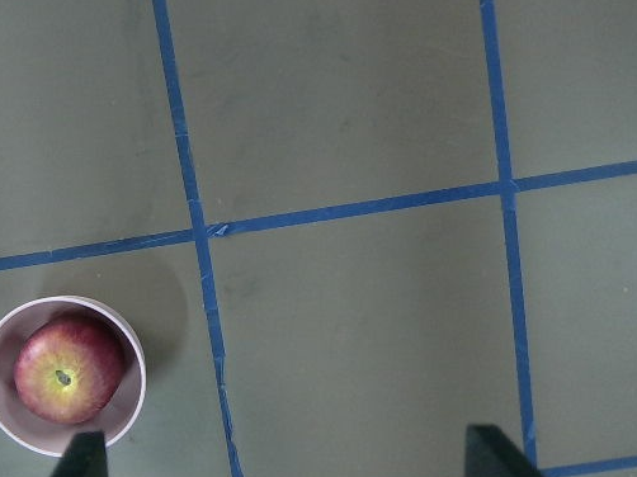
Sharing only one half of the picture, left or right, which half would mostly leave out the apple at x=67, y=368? right
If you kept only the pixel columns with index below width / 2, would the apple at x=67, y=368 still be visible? yes
